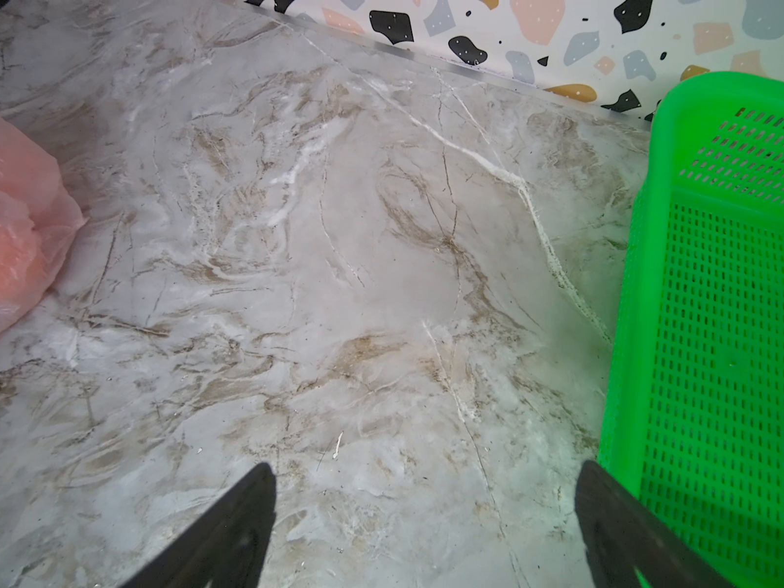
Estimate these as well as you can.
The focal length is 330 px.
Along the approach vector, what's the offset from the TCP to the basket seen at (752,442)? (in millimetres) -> about 125 millimetres
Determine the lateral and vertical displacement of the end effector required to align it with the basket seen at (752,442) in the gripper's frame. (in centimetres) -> right by 26.0 centimetres and down by 13.0 centimetres
